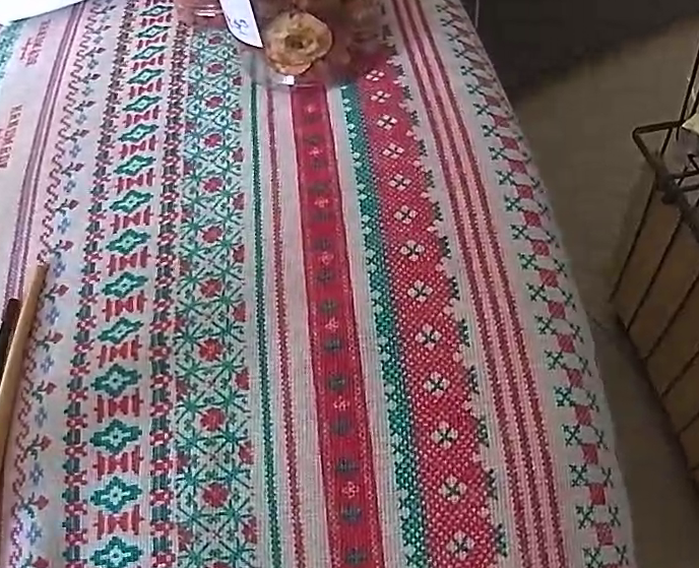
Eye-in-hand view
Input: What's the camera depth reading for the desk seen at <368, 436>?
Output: 16.1 cm.
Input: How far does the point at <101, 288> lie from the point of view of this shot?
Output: 20.0 cm.
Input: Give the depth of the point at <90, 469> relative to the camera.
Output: 16.7 cm.
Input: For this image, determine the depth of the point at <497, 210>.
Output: 19.6 cm.
